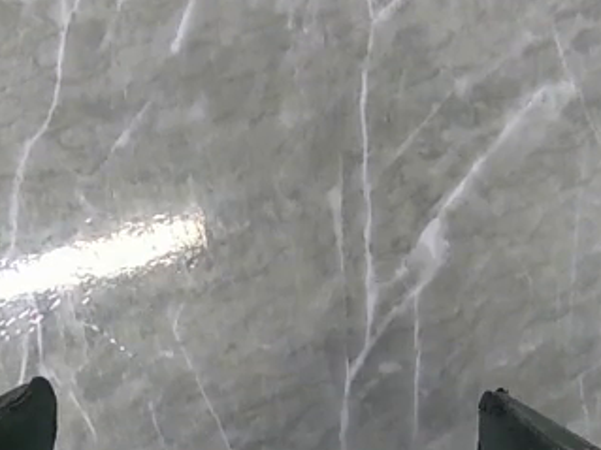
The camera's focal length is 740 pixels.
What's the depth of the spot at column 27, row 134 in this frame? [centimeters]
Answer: 29.8
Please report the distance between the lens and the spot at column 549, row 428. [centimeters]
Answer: 11.6
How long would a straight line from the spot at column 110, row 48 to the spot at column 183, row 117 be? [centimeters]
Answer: 4.0
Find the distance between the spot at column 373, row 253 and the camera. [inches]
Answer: 12.1
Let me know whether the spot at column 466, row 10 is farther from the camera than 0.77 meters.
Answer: no
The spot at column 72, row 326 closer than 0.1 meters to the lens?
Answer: no
